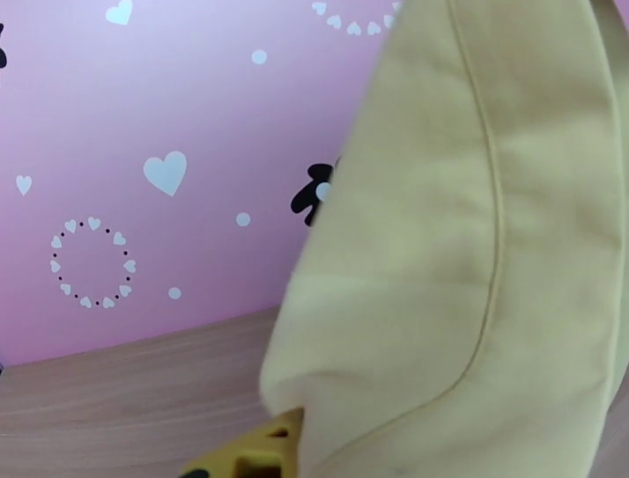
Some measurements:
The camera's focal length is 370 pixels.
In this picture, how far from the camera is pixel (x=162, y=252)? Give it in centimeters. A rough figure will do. 56 cm
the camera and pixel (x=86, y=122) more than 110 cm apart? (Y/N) N
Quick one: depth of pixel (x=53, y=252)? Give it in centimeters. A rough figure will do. 51 cm
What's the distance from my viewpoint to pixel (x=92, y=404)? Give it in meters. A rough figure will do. 0.45 m
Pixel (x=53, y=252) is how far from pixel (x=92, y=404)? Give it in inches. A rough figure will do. 10 in
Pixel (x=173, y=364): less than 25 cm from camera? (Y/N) N
